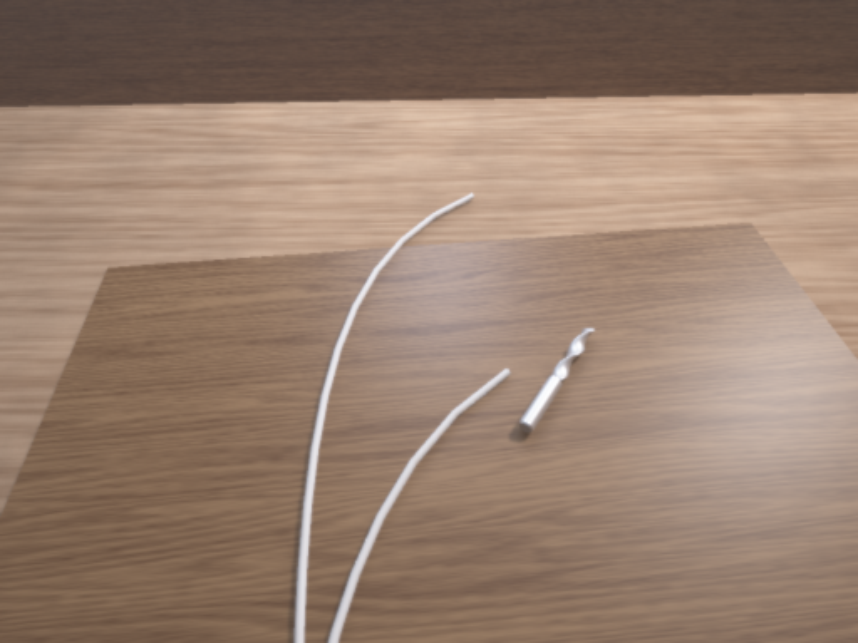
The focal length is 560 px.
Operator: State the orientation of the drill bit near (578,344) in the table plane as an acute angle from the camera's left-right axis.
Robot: 56°
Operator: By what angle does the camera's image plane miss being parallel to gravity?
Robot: 48°
